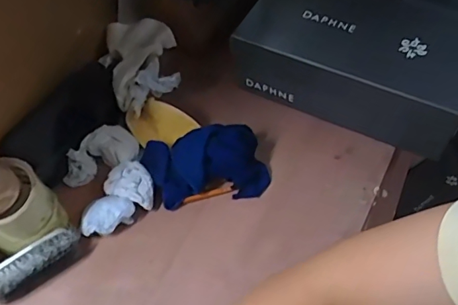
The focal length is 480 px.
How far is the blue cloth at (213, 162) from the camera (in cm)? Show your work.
Edge pixels: (140, 162), (257, 145)
True size ≈ 14.6 cm
Apparent size = √((257 - 140)² + (162 - 145)²) = 118 px
Depth = focal length × true size / apparent size = 480 × 14.6 / 118 = 59.4 cm
